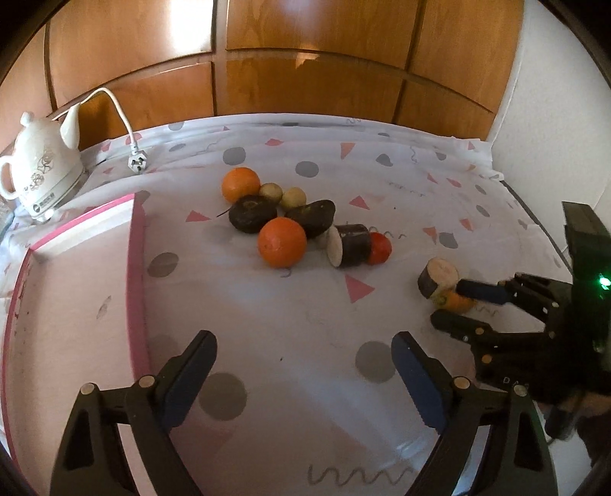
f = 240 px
closer: the point at (248,164) or the pink-rimmed tray near (138,267)	pink-rimmed tray near (138,267)
less depth (the point at (246,123) vs the red tomato near (379,248))	red tomato near (379,248)
the point at (466,131)-the patterned tablecloth near (305,305) closer to camera	patterned tablecloth near (305,305)
the point at (406,309) depth (mm)	177
depth to the point at (278,80) (mm)	332
direct distance the patterned tablecloth near (305,305)–the red tomato near (379,248) (mm)	79
the point at (486,377) depth (from camera) (mm)	101
